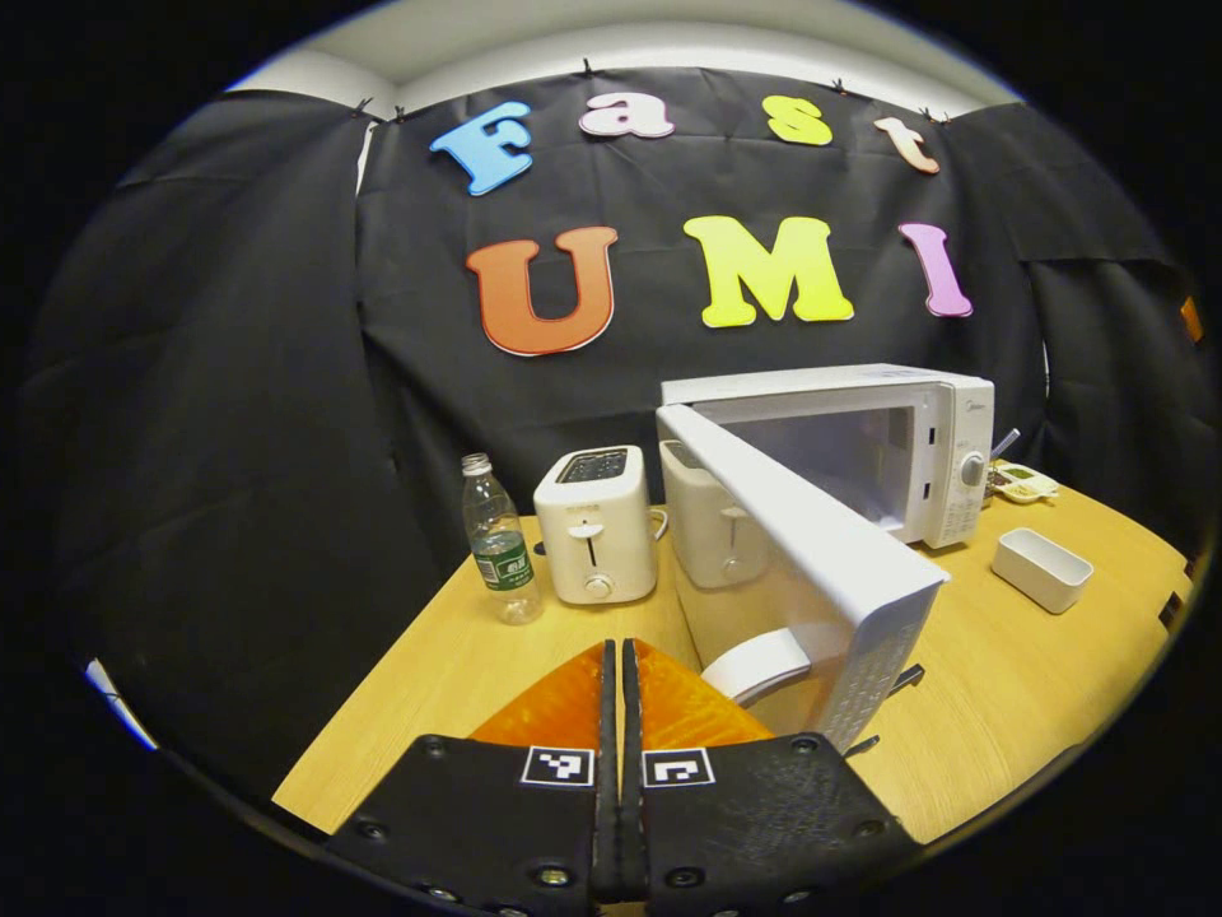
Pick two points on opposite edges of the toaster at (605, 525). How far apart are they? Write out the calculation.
True size ≈ 11.3 cm
Edges: (542, 534), (649, 519)
Apparent size = √((649 - 542)² + (534 - 519)²) = 108 px
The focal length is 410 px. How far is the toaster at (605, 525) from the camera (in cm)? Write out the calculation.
Distance from the camera = focal length · true size / apparent size = 410 · 11.3 / 108 = 42.9 cm
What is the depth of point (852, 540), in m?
0.109
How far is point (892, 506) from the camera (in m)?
0.440
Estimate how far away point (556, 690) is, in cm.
10.1
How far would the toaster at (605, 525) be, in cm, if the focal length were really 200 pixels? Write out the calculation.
Distance from the camera = focal length · true size / apparent size = 200 · 11.3 / 108 = 20.9 cm
